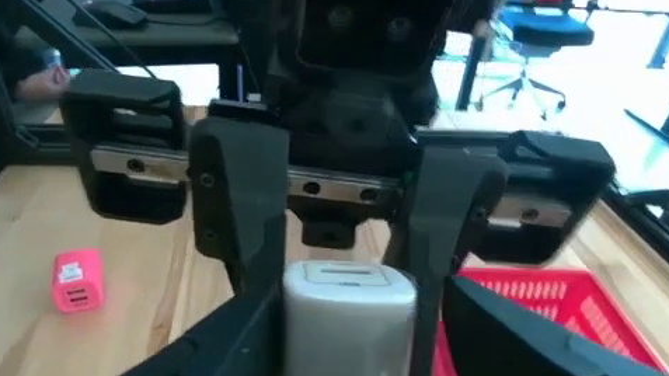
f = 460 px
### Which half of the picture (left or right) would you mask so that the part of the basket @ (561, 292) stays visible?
Left

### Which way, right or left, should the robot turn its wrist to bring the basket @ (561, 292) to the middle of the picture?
Right

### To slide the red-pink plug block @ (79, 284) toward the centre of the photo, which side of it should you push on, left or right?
Left

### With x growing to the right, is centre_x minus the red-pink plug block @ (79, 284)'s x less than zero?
No

